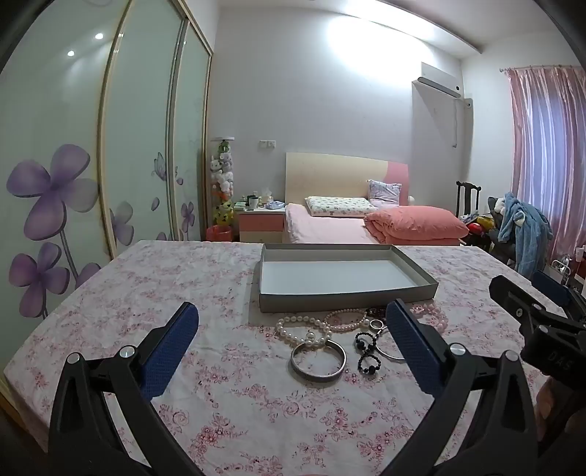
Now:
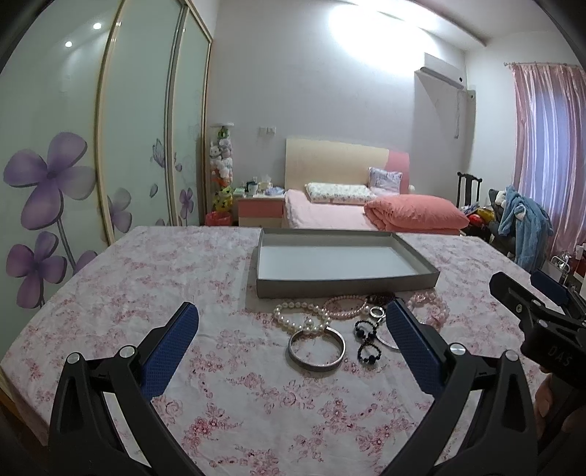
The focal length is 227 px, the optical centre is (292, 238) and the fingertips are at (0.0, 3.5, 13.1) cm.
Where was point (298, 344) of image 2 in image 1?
[300, 356]
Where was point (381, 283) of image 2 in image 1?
[381, 295]
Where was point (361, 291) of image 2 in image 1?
[361, 304]
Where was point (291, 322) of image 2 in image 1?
[293, 335]
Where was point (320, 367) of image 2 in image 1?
[322, 378]
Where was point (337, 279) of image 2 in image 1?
[338, 293]
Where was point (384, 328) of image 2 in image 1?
[384, 340]
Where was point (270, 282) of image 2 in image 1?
[273, 296]
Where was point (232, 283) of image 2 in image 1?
[235, 298]
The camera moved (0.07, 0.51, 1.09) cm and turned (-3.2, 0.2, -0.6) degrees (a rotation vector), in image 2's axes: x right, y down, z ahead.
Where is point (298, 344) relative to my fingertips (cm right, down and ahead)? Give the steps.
In image 1: (300, 356)
Lens distortion: too large to triangulate
Depth by eye ≈ 24.8 cm
Right of the camera ≈ 0.7 cm
Down from the camera ≈ 12.6 cm
From the fingertips = (right, down, depth) − fingertips = (0.7, 12.6, 24.8) − (0.0, 3.5, 13.1) = (0.7, 9.1, 11.7) cm
Is that point where the fingertips would close? no
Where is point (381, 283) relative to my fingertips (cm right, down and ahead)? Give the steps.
In image 1: (381, 295)
Lens distortion: small
Corrected for the turn = (381, 295) rotated by (3.2, -0.2, 0.6) degrees = (378, 283)
Disparity in x = 378 − 381 = -3 px, too small to triangulate
Depth by eye ≈ 33.3 cm
Right of the camera ≈ 14.1 cm
Down from the camera ≈ 7.1 cm
From the fingertips = (right, down, depth) − fingertips = (14.1, 7.1, 33.3) − (0.0, 3.5, 13.1) = (14.1, 3.6, 20.2) cm
Is that point where the fingertips would close? no
